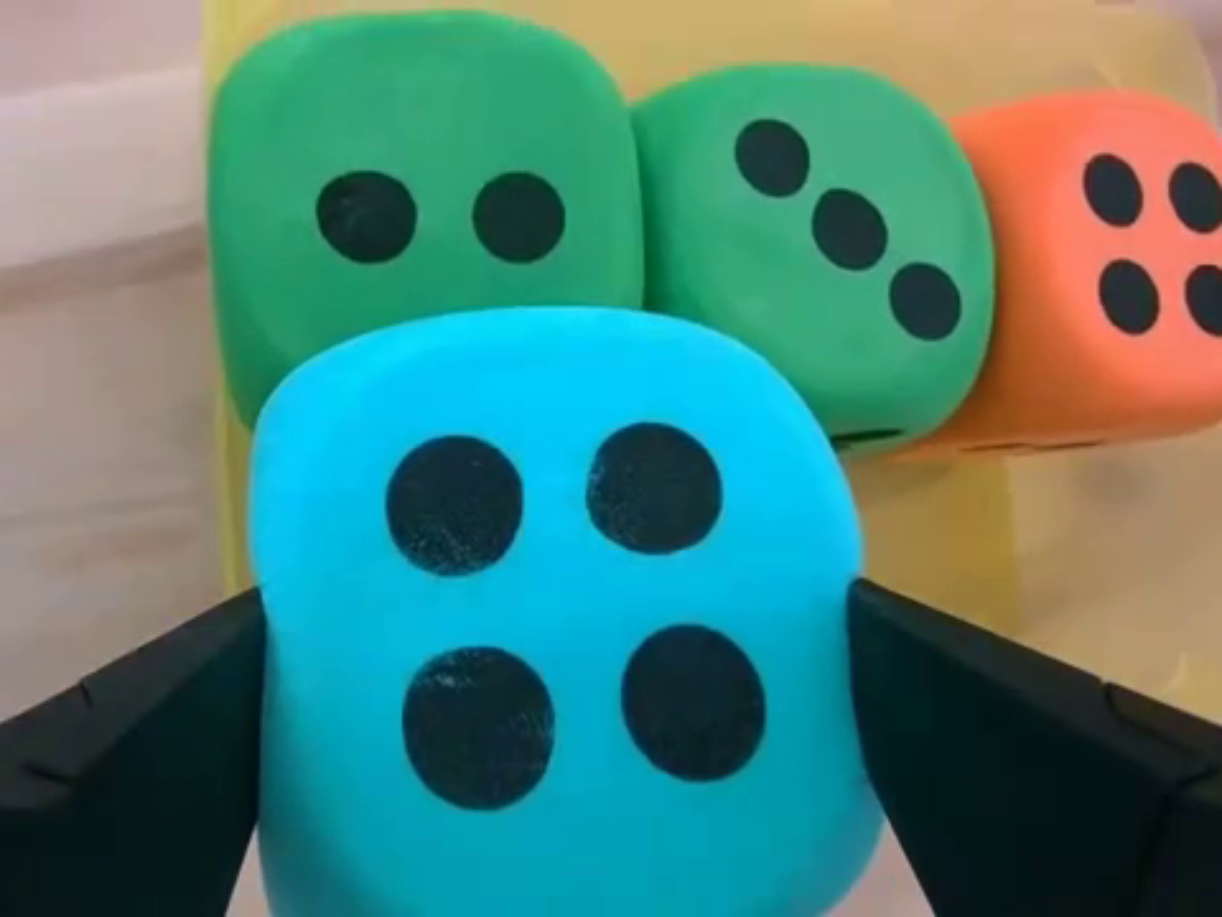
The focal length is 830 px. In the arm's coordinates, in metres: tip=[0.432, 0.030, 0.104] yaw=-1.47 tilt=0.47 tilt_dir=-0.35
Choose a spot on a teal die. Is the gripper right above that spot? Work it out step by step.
Teal die: at (556, 592)
Going straight down, the gripper lands at: (567, 609)
Error right in the picture ~ -0.006 m
Error up in the picture ~ 0.004 m
Picture right, in the arm's axes = (cos(yaw), sin(yaw)) = (cos(-1.47), sin(-1.47)) = (0.101, -0.995)
Picture up, in the arm's axes = (-sin(yaw), cos(yaw)) = (0.995, 0.101)
Move = error right * picture right + error up * picture up = -0.006 * (0.101, -0.995) + 0.004 * (0.995, 0.101) = (0.003, 0.006) m
Goal = tip + move = (0.432, 0.030) + (0.003, 0.006) = (0.435, 0.036) m
Distance to move = sqrt(0.003**2 + 0.006**2) = 0.007 m
Lined up (within 0.02 m)? 0.007 < 0.02, so yes
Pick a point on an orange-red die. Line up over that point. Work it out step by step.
Orange-red die: at (1108, 255)
Going straight down, the gripper lands at: (567, 609)
Error right in the picture ~ 0.130 m
Error up in the picture ~ 0.067 m
Picture right, in the arm's axes = (cos(yaw), sin(yaw)) = (cos(-1.47), sin(-1.47)) = (0.101, -0.995)
Picture up, in the arm's axes = (-sin(yaw), cos(yaw)) = (0.995, 0.101)
Move = error right * picture right + error up * picture up = 0.130 * (0.101, -0.995) + 0.067 * (0.995, 0.101) = (0.080, -0.123) m
Goal = tip + move = (0.432, 0.030) + (0.080, -0.123) = (0.512, -0.093) m
Distance to move = sqrt(0.080**2 + (-0.123)**2) = 0.147 m
Lined up to begin with (within 0.02 m)? 0.147 >= 0.02, so no
